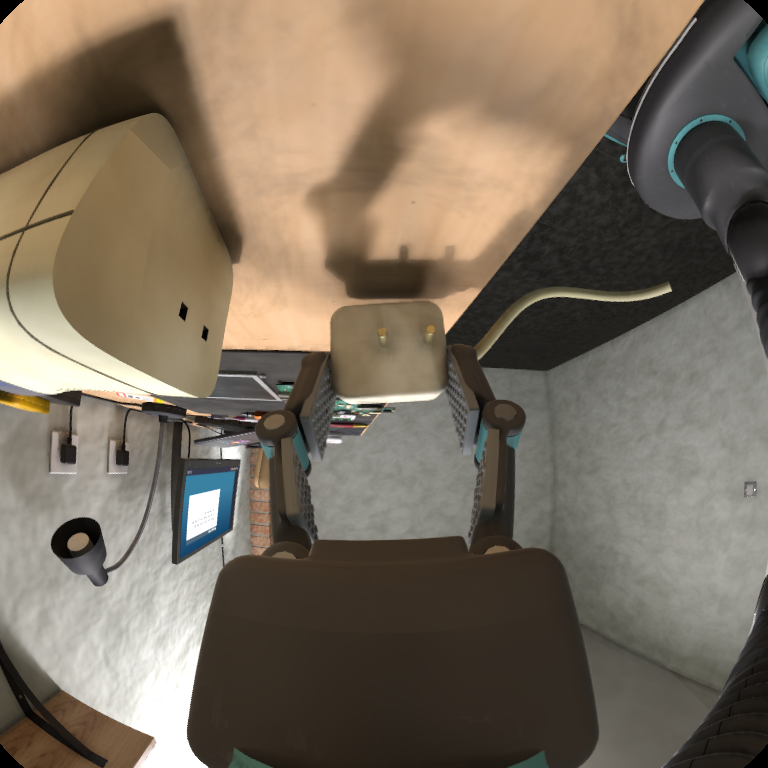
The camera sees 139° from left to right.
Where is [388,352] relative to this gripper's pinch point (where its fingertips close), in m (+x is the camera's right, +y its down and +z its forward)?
(-0.001, -0.015, 0.001)

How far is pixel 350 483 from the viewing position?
2558 millimetres

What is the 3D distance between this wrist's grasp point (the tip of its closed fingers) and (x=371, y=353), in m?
0.017

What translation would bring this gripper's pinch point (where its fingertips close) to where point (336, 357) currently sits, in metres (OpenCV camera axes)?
(-0.023, -0.013, 0.002)

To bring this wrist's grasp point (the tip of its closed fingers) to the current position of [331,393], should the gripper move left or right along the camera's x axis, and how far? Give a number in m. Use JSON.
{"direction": "left", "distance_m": 0.026}

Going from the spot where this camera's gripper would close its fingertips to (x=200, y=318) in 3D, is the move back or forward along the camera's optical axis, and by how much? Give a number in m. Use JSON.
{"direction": "back", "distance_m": 0.038}

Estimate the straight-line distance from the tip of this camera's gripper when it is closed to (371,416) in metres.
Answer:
0.484

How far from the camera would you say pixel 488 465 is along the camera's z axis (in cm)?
8.4

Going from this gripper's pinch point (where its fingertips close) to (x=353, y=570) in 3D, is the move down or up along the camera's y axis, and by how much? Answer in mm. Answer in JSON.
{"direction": "down", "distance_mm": 33}

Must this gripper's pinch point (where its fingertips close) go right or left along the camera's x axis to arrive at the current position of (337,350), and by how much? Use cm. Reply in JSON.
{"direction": "left", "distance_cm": 2.3}

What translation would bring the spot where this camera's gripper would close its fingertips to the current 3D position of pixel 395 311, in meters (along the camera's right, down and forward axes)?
(0.003, -0.034, 0.004)

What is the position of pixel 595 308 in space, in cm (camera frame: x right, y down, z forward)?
(131.0, -46.8, 162.6)

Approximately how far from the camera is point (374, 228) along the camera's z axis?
10.9 centimetres

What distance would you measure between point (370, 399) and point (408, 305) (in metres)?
0.046

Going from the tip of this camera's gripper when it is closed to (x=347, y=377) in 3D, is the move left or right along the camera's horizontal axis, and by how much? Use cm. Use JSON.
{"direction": "left", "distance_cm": 1.8}

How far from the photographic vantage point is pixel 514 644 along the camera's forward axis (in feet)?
0.116

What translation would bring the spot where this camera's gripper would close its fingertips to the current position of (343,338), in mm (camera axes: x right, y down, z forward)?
(-21, -21, 3)

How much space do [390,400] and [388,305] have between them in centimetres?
4.3

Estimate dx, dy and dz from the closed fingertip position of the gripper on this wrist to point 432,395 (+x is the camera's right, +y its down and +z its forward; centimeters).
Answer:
(1.8, 0.4, -0.1)

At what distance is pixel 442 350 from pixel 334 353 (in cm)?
4.8
